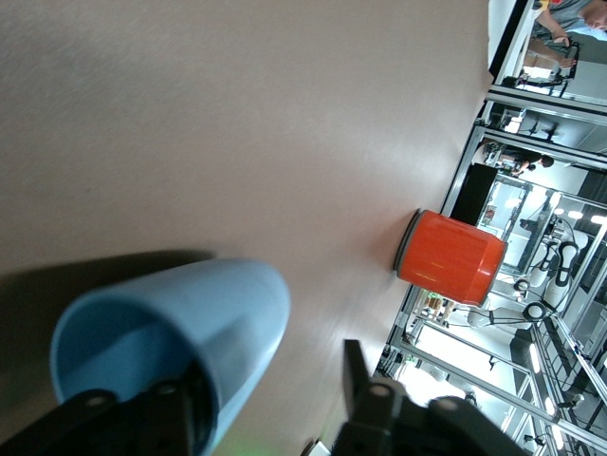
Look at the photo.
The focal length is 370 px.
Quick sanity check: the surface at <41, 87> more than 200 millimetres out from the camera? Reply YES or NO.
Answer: NO
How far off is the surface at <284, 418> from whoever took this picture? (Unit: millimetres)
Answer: Measured from the camera, the surface at <284, 418> is 506 millimetres away.
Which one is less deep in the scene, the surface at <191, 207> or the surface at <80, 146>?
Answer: Looking at the surface at <191, 207> and the surface at <80, 146>, what sits nearer the lens is the surface at <80, 146>.
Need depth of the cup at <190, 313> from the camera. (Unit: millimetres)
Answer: The photo places the cup at <190, 313> at a depth of 136 millimetres.
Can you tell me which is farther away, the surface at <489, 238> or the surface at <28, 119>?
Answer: Comparing the surface at <489, 238> with the surface at <28, 119>, the object at greater depth is the surface at <489, 238>.
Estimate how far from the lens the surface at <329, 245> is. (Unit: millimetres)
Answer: The z-distance from the camera to the surface at <329, 245> is 406 millimetres.
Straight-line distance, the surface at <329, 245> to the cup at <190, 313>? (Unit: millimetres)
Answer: distance from the surface at <329, 245> to the cup at <190, 313> is roughly 279 millimetres
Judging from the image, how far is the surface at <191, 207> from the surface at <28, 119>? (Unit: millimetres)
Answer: The segment joining the surface at <191, 207> and the surface at <28, 119> has a length of 85 millimetres.
